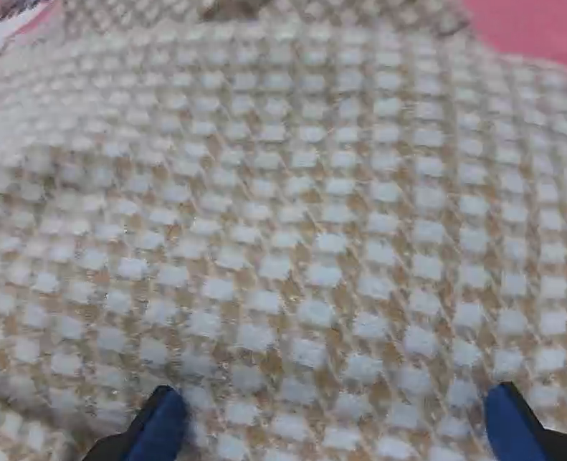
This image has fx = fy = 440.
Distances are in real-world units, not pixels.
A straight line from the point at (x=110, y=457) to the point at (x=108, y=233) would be seventy-six millimetres long.
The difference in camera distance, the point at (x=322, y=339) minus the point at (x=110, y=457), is thirty-one millimetres.
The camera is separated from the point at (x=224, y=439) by one hundred three millimetres.
